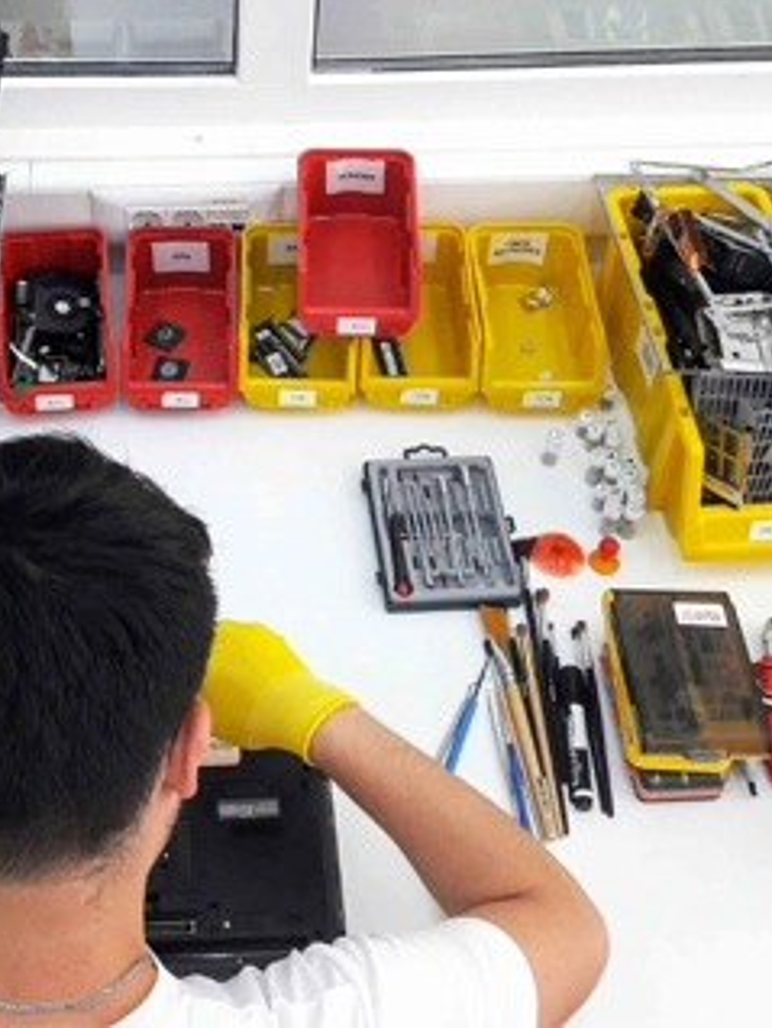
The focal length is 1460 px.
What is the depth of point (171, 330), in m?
1.775
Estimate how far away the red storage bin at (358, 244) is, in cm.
175.5
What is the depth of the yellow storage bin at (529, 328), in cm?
175.8
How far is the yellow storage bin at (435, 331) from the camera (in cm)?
174.5
